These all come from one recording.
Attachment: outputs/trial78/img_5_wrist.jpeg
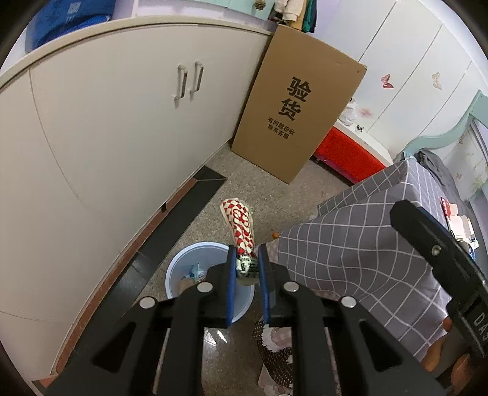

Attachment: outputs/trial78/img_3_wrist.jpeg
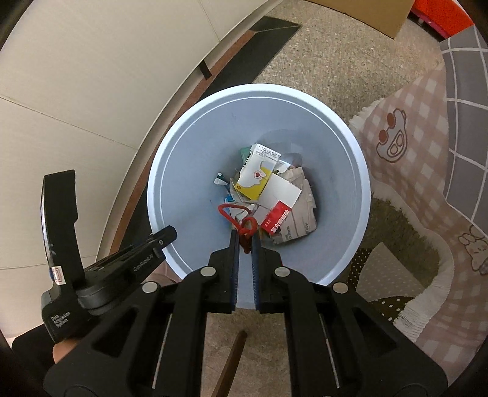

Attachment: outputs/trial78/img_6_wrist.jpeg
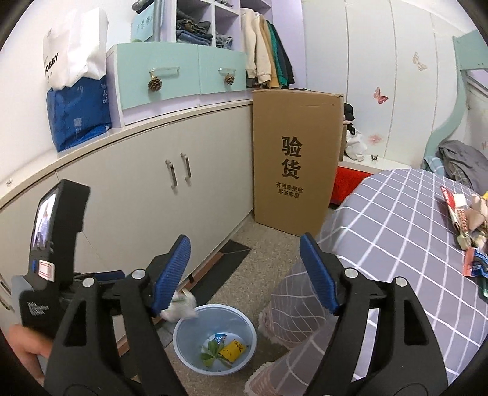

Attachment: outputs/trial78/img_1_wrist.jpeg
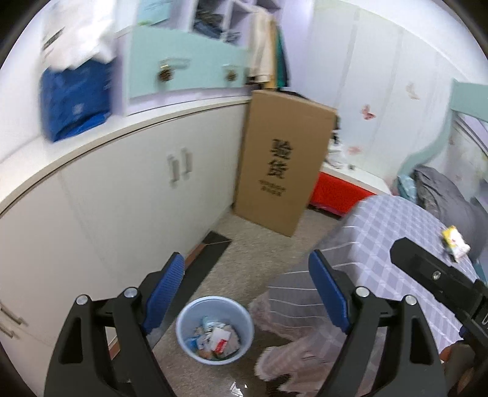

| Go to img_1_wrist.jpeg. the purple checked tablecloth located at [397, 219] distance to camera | 0.33m. |
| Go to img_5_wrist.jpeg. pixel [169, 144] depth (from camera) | 0.55m. |
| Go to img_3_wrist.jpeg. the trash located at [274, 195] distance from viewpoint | 0.34m. |
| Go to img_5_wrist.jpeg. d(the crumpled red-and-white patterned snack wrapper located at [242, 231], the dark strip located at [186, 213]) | 0.78m. |
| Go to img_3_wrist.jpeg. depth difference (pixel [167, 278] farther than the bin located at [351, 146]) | 0.25m. |
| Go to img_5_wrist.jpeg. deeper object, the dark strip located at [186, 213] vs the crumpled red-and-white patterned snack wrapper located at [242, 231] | The dark strip. |
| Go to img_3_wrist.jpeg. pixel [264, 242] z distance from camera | 0.37m. |
